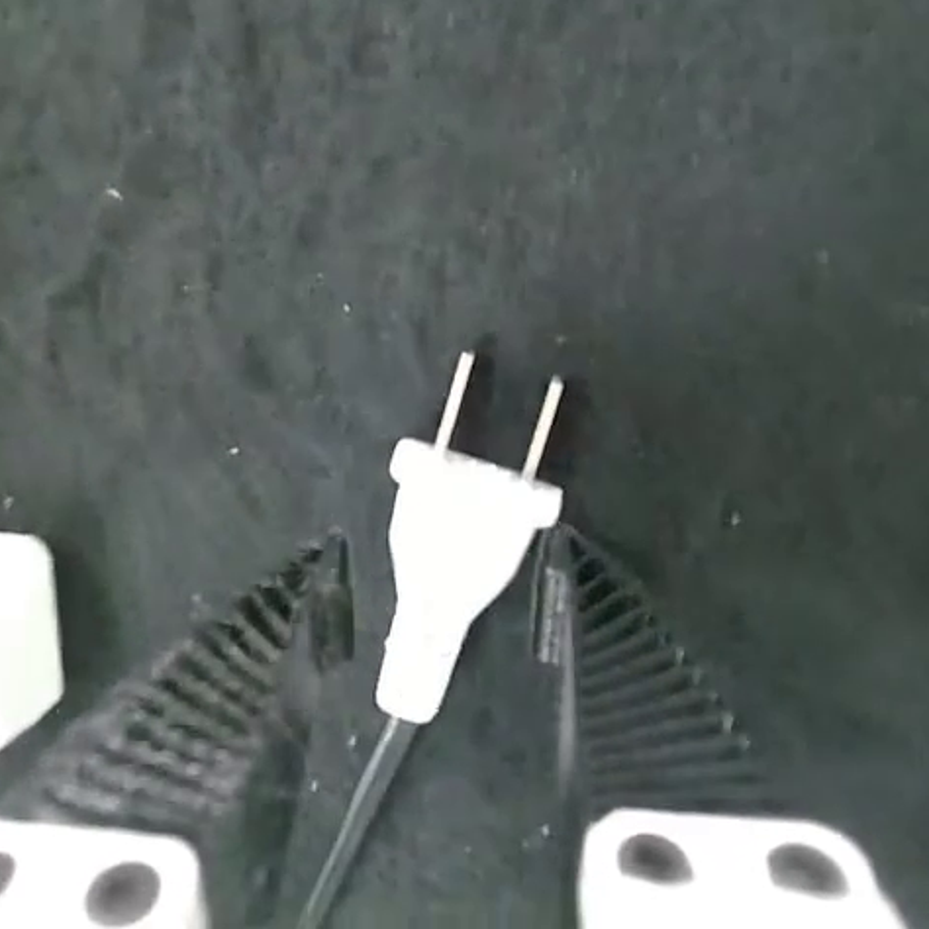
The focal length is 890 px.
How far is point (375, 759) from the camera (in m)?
0.141
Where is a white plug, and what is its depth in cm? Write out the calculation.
Position in the image: (465, 522)
Opposite edges: (390, 534), (527, 543)
Span in the image = sqrt((527 - 390)^2 + (543 - 534)^2) = 137 px
True span: about 2.0 cm
Depth = focal length * true span / span in the image = 890 * 2.0 / 137 = 13.0 cm
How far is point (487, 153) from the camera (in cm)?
11.7
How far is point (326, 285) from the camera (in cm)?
12.5
